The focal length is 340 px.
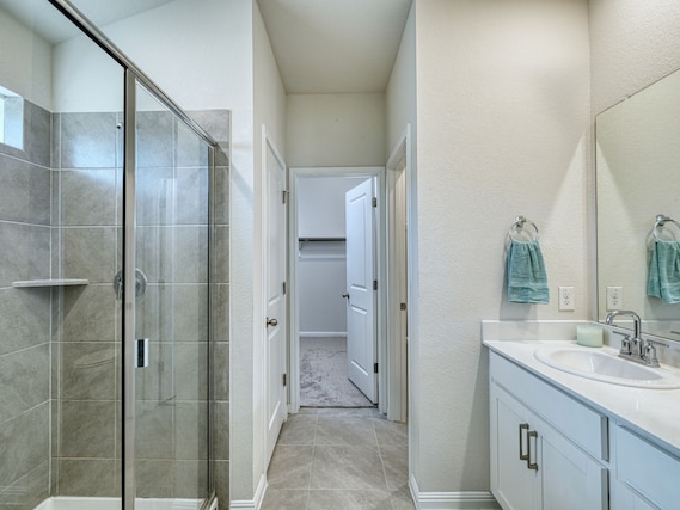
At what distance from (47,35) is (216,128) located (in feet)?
2.35

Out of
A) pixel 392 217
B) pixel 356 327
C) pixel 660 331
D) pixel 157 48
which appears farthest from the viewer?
pixel 356 327

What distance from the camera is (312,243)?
573 cm

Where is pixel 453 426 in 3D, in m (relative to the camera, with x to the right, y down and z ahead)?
(0.57, 0.87, 1.74)

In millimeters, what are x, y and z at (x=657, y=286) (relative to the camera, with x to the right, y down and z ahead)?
(1314, 129, 1452)

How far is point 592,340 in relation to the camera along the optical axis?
1.64 metres

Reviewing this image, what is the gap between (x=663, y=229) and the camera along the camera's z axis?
1.43m

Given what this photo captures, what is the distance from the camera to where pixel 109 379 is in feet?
4.45

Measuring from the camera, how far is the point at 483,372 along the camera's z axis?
1745 millimetres

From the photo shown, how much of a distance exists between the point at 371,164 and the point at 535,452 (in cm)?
215

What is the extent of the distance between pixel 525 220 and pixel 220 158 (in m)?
1.57

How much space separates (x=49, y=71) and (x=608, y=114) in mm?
2600

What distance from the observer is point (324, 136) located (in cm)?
278

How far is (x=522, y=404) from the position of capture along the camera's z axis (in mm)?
1419

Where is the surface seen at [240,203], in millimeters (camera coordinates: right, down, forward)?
(-501, -259, 1701)

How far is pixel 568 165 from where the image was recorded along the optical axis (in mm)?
1784

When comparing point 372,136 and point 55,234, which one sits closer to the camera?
point 55,234

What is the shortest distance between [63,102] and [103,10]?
0.53 metres

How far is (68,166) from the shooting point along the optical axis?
4.96ft

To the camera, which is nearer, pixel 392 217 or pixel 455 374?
pixel 455 374

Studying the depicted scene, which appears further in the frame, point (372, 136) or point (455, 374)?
point (372, 136)

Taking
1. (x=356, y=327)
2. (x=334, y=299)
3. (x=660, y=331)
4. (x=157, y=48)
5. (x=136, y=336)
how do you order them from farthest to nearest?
(x=334, y=299)
(x=356, y=327)
(x=157, y=48)
(x=660, y=331)
(x=136, y=336)

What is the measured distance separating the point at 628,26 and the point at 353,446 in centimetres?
275
